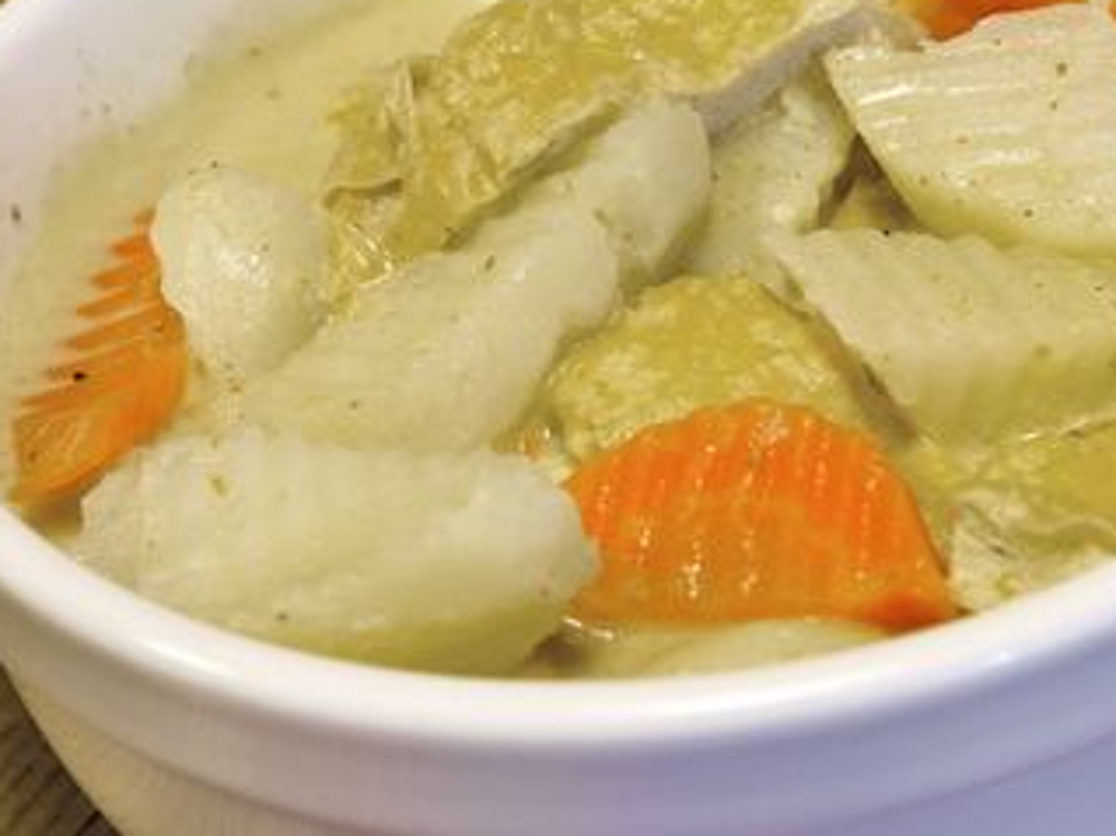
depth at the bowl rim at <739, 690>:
0.321 meters
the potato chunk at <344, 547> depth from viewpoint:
0.346 meters
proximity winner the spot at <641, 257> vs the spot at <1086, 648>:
The spot at <1086, 648>
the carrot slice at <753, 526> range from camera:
0.361 meters
